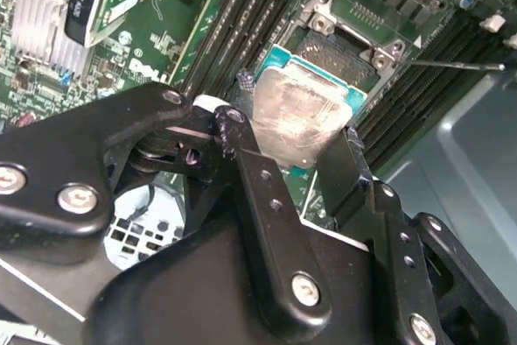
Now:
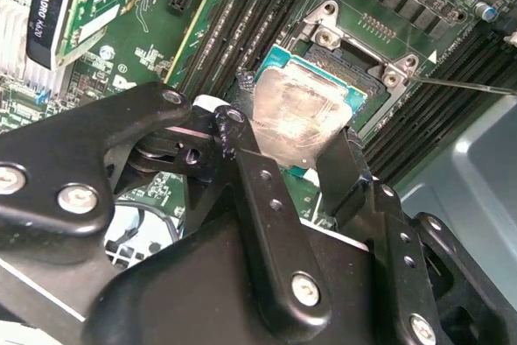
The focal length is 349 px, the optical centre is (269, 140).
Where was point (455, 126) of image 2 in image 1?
[439, 106]
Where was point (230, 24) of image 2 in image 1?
[236, 12]
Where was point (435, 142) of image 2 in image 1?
[421, 121]
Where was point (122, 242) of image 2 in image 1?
[132, 220]
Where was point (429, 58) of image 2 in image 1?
[415, 43]
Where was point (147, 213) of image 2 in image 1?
[157, 189]
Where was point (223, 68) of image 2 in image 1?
[229, 53]
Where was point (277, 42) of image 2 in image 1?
[278, 28]
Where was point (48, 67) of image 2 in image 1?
[82, 44]
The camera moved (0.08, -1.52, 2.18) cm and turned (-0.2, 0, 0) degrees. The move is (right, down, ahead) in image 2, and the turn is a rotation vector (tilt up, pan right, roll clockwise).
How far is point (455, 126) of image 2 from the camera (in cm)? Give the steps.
Match in image 1: (439, 106)
Lens distortion: small
Corrected for the turn = (439, 106) rotated by (0.2, 0, 0) degrees = (439, 105)
Parallax in y = 105 - 126 = -21 px
Pixels from centre = 105 - 140 = -35 px
Depth = (focal length · move down - pixels from centre · move ahead) / parallax = (349 · (-1.52) - (-35) · 2.18) / (-21) = (-530.48 - (-76.3)) / (-21) = -454.18 / (-21) = 21.6 cm
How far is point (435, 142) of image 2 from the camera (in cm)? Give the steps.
Match in image 1: (421, 121)
Lens distortion: small
Corrected for the turn = (421, 121) rotated by (0.2, 0, 0) degrees = (421, 120)
Parallax in y = 120 - 142 = -22 px
Pixels from centre = 120 - 140 = -20 px
Depth = (focal length · move down - pixels from centre · move ahead) / parallax = (349 · (-1.52) - (-20) · 2.18) / (-22) = (-530.48 - (-43.6)) / (-22) = -486.88 / (-22) = 22.1 cm
